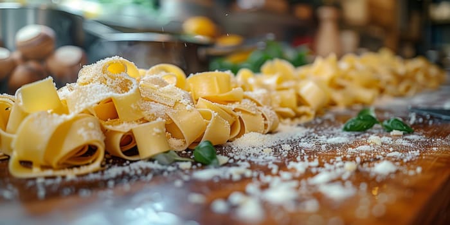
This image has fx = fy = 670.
> the pale yellow pasta at column 57, row 146 vs the pepper grinder, which is further away
pepper grinder
> What's the span of the basil sprig at column 371, row 120 along its longest direction in centimetres? Leave out the unit.
6.1
> Whats the length of the pale yellow pasta at column 57, row 146
I need it in centimetres. Leave out the unit.
6.5
> which one closer to camera, the yellow lemon at column 200, row 26 or the basil sprig at column 371, row 120?
basil sprig
> Is the pepper grinder small enough across to fit a 10 centimetres opening?
Yes.
